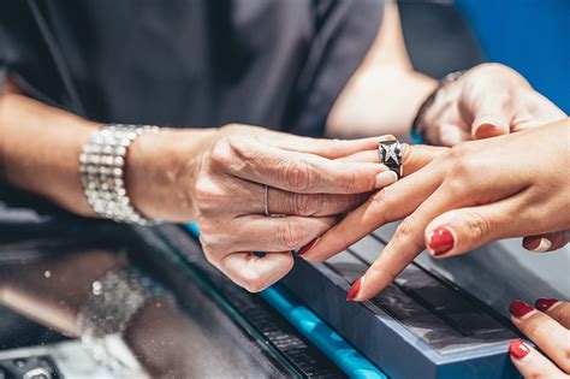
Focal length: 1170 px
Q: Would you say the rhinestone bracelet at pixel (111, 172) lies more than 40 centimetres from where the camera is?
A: Yes
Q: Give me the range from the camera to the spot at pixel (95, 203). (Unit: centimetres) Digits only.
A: 72.2
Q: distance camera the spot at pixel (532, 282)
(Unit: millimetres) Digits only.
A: 608
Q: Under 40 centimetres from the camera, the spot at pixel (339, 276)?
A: No
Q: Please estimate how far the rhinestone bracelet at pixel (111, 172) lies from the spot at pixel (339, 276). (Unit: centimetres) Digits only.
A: 18.2
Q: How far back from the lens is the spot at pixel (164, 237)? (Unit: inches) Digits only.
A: 28.5
